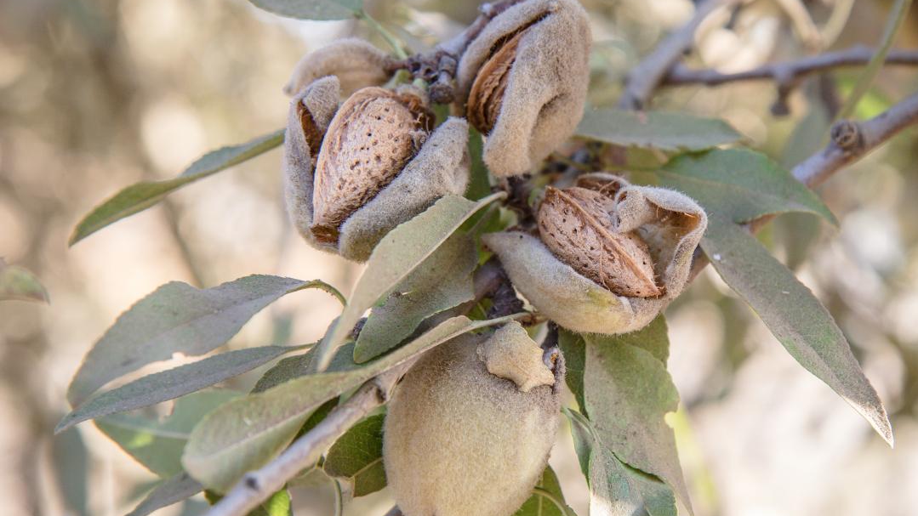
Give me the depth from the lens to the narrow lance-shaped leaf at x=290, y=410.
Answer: The narrow lance-shaped leaf at x=290, y=410 sits about 22.4 cm away.
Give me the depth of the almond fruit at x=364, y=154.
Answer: The almond fruit at x=364, y=154 sits about 25.3 cm away.
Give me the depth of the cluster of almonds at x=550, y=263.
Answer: The cluster of almonds at x=550, y=263 sits about 25.6 cm away.
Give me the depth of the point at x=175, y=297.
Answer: The point at x=175, y=297 sits about 25.2 cm away.
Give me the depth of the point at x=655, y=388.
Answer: The point at x=655, y=388 sits about 27.0 cm away.
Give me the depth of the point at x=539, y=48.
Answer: The point at x=539, y=48 sits about 26.1 cm away.
